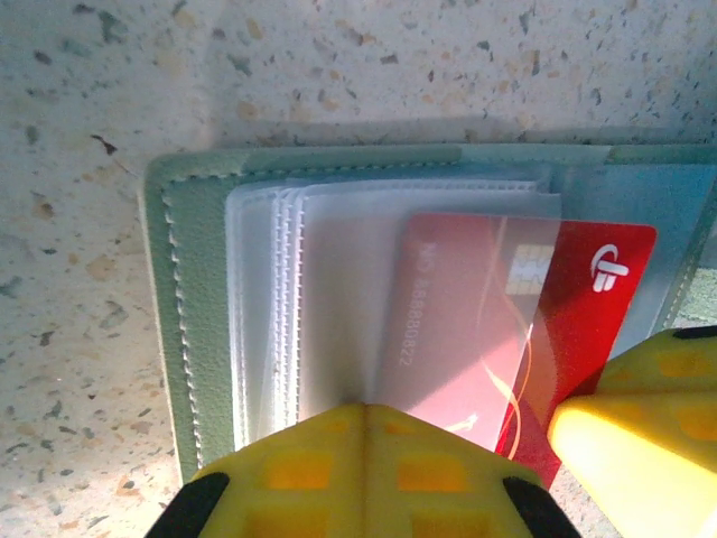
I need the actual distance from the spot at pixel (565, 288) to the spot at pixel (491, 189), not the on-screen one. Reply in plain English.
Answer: The 3D distance between the spot at pixel (565, 288) and the spot at pixel (491, 189) comes to 2.6 centimetres.
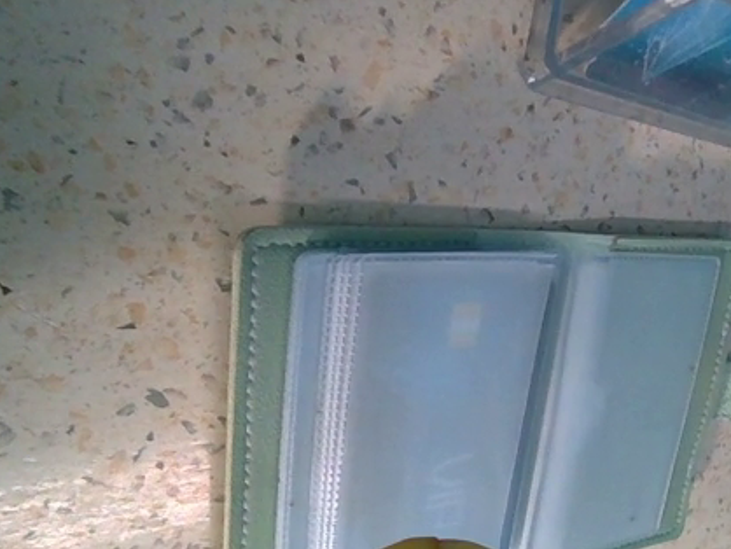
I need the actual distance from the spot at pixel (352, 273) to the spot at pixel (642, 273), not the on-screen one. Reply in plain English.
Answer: The 3D distance between the spot at pixel (352, 273) and the spot at pixel (642, 273) comes to 9.1 centimetres.
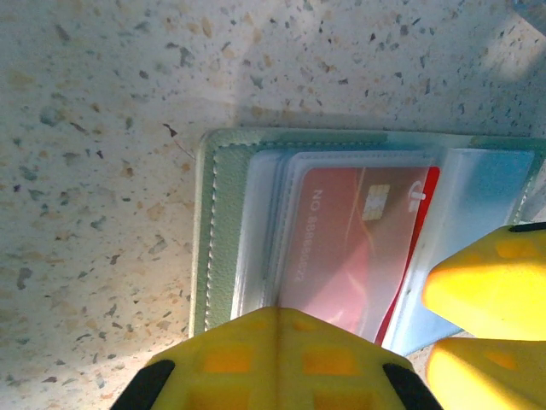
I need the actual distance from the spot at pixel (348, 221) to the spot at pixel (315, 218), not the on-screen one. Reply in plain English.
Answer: The 3D distance between the spot at pixel (348, 221) and the spot at pixel (315, 218) comes to 1.2 centimetres.
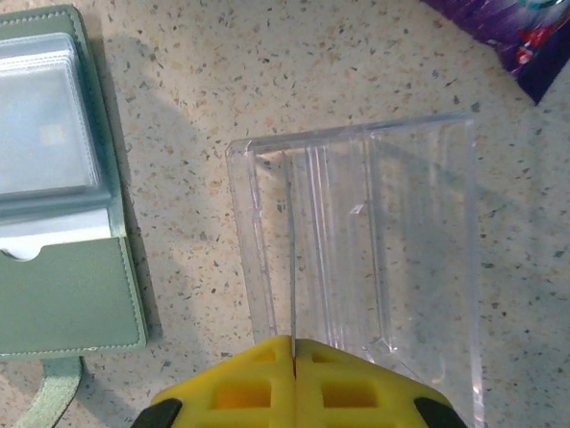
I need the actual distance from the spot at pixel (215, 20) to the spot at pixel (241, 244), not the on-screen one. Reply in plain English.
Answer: The 3D distance between the spot at pixel (215, 20) and the spot at pixel (241, 244) comes to 9.9 centimetres.
